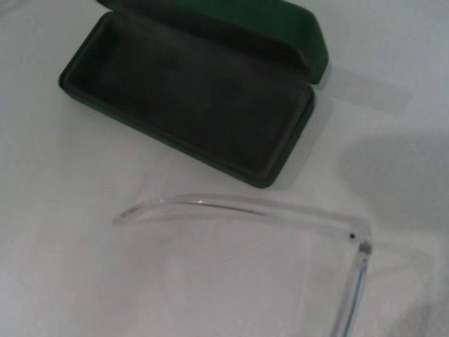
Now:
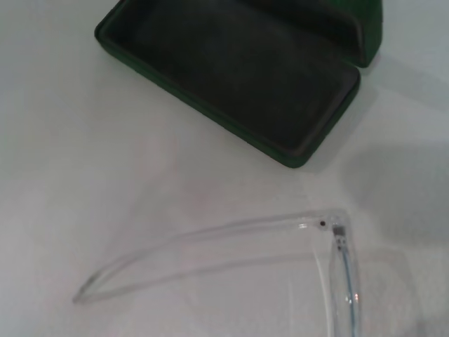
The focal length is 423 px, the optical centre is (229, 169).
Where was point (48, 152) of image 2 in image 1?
[25, 203]
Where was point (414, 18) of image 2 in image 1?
[360, 28]
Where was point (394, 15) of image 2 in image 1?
[341, 27]
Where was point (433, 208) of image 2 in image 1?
[399, 211]
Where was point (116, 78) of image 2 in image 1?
[83, 122]
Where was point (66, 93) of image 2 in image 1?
[37, 142]
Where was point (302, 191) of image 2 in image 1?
[273, 209]
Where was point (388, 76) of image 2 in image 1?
[341, 88]
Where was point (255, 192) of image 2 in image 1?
[228, 216]
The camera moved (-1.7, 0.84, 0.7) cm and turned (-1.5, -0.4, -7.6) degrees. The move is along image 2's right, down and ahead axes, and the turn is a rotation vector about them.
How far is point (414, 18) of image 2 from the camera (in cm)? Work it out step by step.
In image 1: (360, 28)
Lens distortion: small
Corrected for the turn = (360, 28) rotated by (1.5, 0.4, 7.6) degrees = (383, 34)
Disparity in x = 383 - 414 = -31 px
Pixels from centre = 383 - 229 = 154 px
Depth = (focal length · move right - pixels from centre · move ahead) / disparity = (423 · (-1.7) - 154 · 0.7) / (-31) = (-719.1 - 107.8) / (-31) = -826.9 / (-31) = 26.7 cm
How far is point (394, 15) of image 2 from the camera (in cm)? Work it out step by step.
In image 1: (341, 27)
Lens distortion: small
Corrected for the turn = (341, 27) rotated by (1.5, 0.4, 7.6) degrees = (364, 31)
Disparity in x = 364 - 394 = -30 px
Pixels from centre = 364 - 229 = 135 px
Depth = (focal length · move right - pixels from centre · move ahead) / disparity = (423 · (-1.7) - 135 · 0.7) / (-30) = (-719.1 - 94.5) / (-30) = -813.6 / (-30) = 27.1 cm
